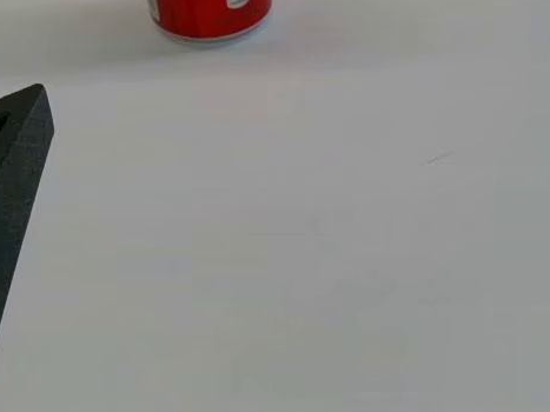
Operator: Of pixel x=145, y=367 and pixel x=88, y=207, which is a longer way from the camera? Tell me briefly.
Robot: Pixel x=88, y=207 is further away.
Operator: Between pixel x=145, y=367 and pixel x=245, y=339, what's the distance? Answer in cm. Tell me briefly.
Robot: Around 3.2 cm, point to point.
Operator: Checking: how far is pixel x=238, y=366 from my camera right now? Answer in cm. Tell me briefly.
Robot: The camera is 23.6 cm from pixel x=238, y=366.
